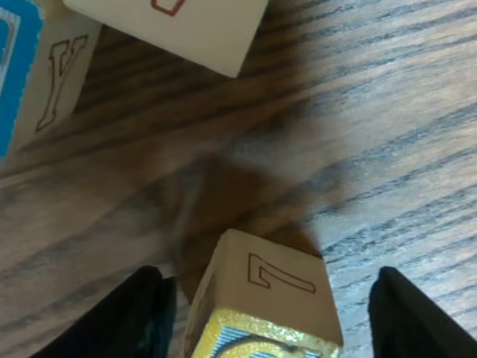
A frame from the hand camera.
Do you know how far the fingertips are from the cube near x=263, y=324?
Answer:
0.4 inches.
